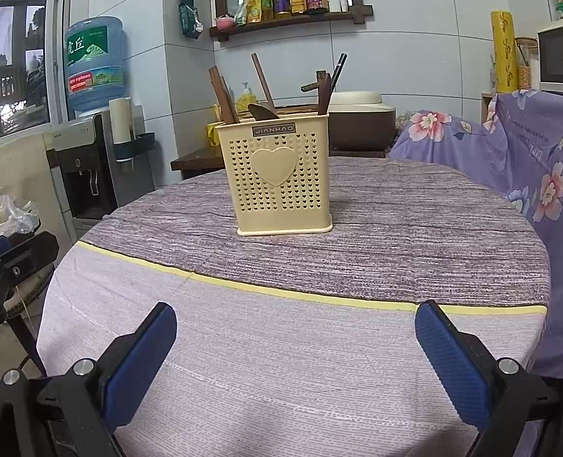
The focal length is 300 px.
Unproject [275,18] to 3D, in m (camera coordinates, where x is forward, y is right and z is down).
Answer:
(1.090, -0.039, -0.929)

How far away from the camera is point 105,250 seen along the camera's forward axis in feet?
1.38

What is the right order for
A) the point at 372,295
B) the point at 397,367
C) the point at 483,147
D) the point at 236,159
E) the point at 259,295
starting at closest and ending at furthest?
the point at 397,367, the point at 372,295, the point at 259,295, the point at 236,159, the point at 483,147

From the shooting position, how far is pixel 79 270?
0.36 metres

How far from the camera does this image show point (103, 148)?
92.7cm

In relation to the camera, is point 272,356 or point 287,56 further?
point 287,56

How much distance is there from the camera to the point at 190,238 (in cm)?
42.6

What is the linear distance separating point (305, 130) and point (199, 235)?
215 millimetres

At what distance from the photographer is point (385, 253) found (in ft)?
1.08

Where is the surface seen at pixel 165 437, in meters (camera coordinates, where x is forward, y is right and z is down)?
(0.150, -0.077, 0.137)

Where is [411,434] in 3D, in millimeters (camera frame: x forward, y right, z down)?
(135, 76, 125)

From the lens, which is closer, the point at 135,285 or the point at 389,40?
the point at 135,285

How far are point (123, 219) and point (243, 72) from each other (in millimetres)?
1098

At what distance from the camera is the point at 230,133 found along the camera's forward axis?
1.159 ft

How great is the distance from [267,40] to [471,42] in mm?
958

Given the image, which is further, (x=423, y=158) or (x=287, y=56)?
(x=287, y=56)

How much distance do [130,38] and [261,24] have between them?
58.6 cm

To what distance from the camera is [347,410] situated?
16.3 cm

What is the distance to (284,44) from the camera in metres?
1.20

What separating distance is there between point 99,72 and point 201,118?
0.53 metres

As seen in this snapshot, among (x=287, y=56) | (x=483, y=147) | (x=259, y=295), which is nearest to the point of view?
(x=259, y=295)

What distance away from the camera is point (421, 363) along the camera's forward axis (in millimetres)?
184

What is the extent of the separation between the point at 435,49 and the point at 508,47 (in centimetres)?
35.5
